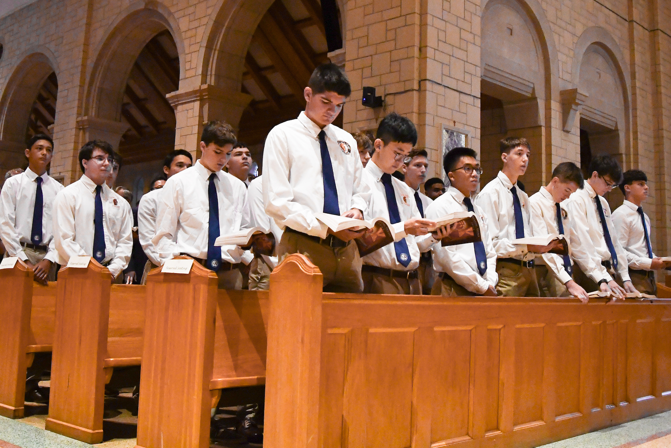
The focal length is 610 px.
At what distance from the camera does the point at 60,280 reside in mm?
2971

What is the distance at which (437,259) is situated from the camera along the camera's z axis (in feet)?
10.4

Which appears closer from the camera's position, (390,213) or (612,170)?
(390,213)

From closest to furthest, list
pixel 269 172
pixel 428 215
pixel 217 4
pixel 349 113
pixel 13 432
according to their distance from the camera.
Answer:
1. pixel 269 172
2. pixel 13 432
3. pixel 428 215
4. pixel 349 113
5. pixel 217 4

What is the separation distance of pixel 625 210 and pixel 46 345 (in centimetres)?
451

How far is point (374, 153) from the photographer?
10.3ft

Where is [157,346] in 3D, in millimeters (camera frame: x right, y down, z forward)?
(-706, 486, 2432)

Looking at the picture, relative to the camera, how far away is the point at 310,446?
1.91 m

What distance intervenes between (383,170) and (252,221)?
85 cm

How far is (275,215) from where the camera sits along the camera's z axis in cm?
234

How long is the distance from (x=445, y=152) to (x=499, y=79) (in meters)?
1.99

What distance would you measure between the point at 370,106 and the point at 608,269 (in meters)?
2.70

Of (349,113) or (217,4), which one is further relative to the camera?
(217,4)

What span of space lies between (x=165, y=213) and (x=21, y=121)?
10.9 metres

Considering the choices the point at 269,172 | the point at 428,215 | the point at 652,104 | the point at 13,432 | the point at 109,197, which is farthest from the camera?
the point at 652,104

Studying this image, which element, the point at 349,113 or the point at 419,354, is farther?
the point at 349,113

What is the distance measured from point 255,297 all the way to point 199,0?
6921mm

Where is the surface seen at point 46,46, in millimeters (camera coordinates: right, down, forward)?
(-5173, -3171, 10977)

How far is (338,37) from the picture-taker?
24.5 ft

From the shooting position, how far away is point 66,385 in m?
2.89

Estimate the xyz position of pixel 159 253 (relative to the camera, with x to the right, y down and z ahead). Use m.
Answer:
(-0.89, 0.15, 3.11)

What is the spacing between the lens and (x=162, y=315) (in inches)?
95.7

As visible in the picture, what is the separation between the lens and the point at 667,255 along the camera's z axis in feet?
31.2
